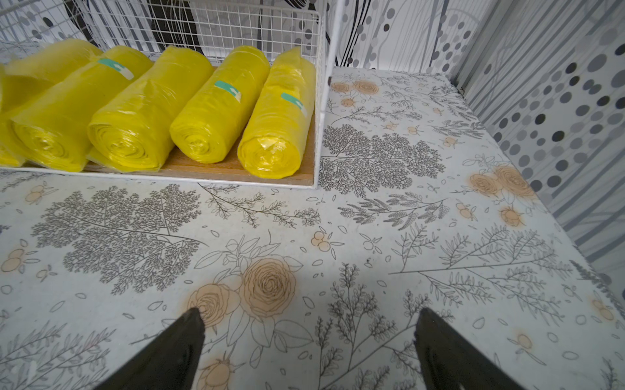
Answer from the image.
Question: Going 79 millimeters along the direction the fingers point: short of the teal label @ x=220, y=84 still? Reply YES or NO.
Answer: YES

Question: Going 200 millimeters along the direction the fingers point: short of the yellow roll @ x=207, y=127 still? Reply YES or NO.
Answer: NO

Question: Which way, and how far, should the hand shift sideways to be centered on the teal label @ x=220, y=84, in mm? Answer in a sentence.
Answer: The TCP must translate sideways to align with the teal label @ x=220, y=84, by 82 millimeters to the left.

